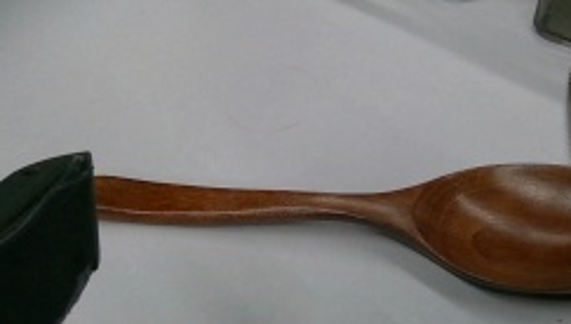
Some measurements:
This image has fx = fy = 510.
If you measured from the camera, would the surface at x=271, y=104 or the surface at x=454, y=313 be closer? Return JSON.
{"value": "surface at x=454, y=313"}
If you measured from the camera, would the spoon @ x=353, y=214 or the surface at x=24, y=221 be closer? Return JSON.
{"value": "surface at x=24, y=221"}
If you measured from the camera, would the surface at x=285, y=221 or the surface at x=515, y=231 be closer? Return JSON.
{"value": "surface at x=515, y=231"}
